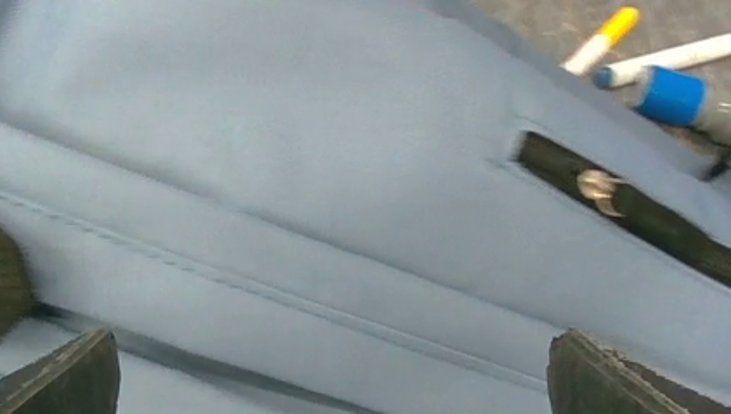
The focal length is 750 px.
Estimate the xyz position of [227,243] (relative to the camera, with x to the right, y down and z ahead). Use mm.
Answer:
(-41, 11, 219)

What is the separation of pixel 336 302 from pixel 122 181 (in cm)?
7.2

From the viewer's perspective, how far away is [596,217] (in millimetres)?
257

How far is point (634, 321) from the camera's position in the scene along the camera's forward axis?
263 millimetres

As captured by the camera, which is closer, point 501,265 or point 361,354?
point 361,354

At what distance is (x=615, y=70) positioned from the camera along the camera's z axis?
441 mm

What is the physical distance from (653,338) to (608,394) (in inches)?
6.45

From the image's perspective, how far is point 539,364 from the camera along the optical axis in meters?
0.24

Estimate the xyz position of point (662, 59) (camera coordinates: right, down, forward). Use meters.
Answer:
(0.173, -0.085, 0.449)

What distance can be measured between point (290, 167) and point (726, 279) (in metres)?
0.17

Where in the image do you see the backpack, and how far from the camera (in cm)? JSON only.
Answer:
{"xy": [271, 187], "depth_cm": 22.7}

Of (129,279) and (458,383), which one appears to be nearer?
(129,279)

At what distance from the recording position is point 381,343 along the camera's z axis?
0.23 m

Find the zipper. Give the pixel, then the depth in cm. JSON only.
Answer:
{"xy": [678, 238], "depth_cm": 27.0}

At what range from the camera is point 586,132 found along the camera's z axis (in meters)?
0.26

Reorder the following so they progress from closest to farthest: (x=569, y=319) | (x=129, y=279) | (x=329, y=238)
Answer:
(x=129, y=279) → (x=329, y=238) → (x=569, y=319)

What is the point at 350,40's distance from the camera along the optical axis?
9.35 inches

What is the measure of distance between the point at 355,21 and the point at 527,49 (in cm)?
7.4

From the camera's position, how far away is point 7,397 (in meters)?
0.10
